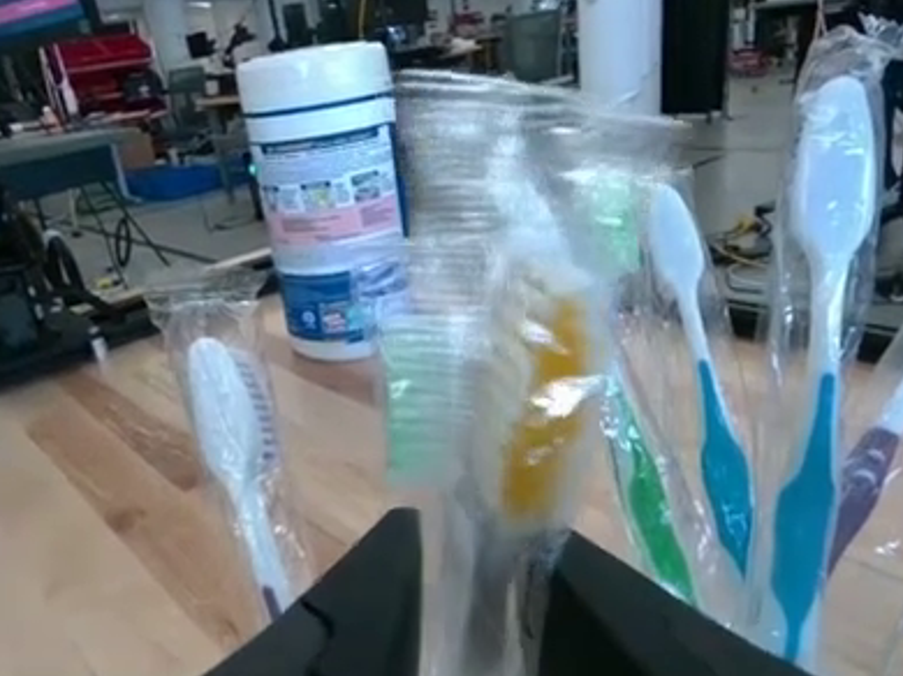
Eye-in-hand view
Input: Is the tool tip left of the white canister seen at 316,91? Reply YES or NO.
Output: NO
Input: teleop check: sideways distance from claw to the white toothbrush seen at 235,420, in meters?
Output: 0.044 m to the left
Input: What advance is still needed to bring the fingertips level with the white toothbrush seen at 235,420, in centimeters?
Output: about 5.0 cm
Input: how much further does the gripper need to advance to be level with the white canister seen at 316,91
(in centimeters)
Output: about 43.5 cm
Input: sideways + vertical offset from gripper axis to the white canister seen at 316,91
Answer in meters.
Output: 0.063 m to the left and 0.078 m up
